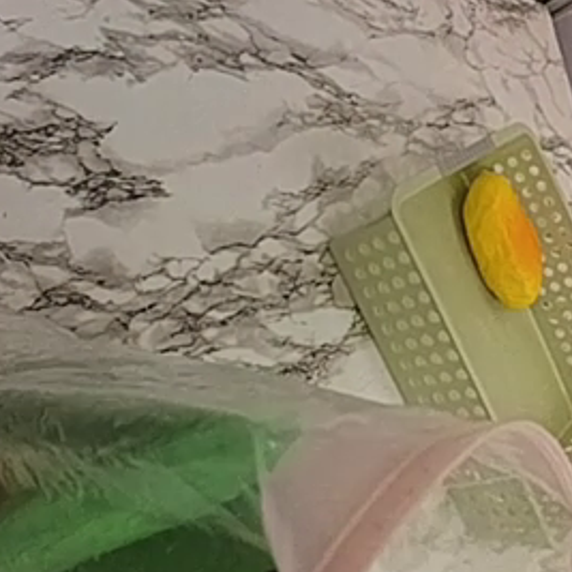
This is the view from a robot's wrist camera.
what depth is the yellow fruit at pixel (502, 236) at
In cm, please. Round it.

~59 cm.

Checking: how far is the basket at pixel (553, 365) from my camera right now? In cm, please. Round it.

~65 cm.

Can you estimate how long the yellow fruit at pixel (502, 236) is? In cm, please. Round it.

~12 cm.

